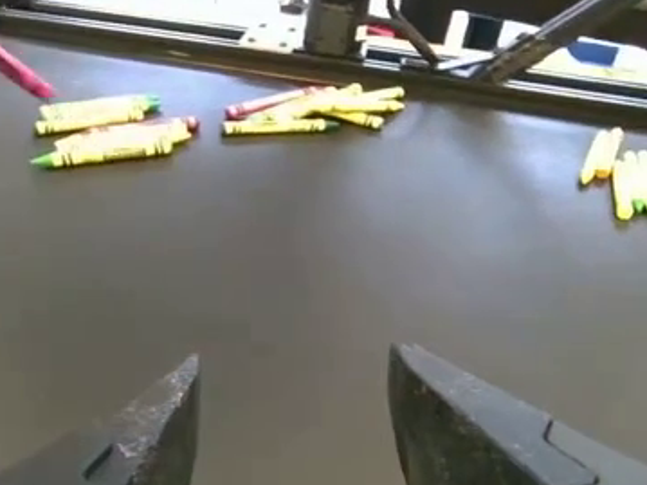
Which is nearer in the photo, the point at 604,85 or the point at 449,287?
the point at 449,287

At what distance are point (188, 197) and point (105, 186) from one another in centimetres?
5.1

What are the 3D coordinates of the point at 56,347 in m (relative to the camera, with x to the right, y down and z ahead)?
(-0.113, 0.044, 0.231)

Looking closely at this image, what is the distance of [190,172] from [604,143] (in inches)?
12.53

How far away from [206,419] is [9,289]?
118 millimetres

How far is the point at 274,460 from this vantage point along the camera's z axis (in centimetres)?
20.8

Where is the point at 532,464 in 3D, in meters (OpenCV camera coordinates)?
(0.023, 0.024, 0.067)

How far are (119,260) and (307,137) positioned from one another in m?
0.19

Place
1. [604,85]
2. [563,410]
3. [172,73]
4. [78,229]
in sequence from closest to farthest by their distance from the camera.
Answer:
[563,410], [78,229], [172,73], [604,85]

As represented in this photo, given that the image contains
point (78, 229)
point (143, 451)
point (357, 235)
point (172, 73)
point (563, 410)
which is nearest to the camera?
point (143, 451)

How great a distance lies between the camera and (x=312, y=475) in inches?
8.12

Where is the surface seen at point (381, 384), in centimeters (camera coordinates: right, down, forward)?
(2.3, 6.0, 24.9)

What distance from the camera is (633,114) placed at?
0.54 meters

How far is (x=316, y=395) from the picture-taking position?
23.7 cm

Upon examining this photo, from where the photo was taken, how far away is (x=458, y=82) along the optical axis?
53.8 cm

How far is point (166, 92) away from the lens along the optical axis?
0.47 meters

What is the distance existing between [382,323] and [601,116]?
0.36 meters

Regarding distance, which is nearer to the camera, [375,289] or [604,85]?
[375,289]

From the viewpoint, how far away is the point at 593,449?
7.3 cm

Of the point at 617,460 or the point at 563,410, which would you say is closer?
the point at 617,460

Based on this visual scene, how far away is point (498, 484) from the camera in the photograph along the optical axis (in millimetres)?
71

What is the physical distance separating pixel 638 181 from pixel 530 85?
15.1cm

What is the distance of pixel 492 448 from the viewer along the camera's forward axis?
72 millimetres
